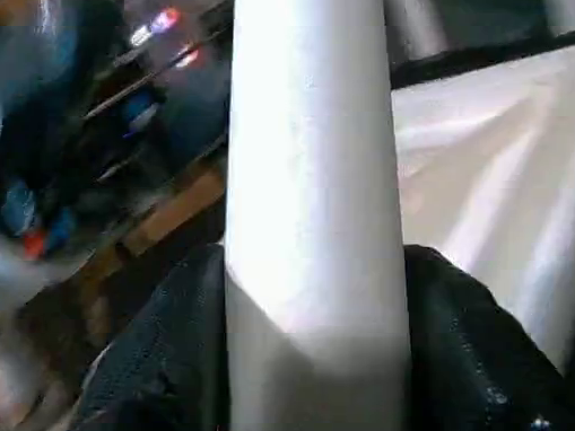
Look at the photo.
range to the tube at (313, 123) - 8.8 centimeters
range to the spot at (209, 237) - 64.9 centimeters
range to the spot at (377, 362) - 7.9 centimeters
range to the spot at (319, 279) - 8.1 centimeters
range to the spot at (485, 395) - 6.4 centimeters
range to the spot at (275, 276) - 8.2 centimeters
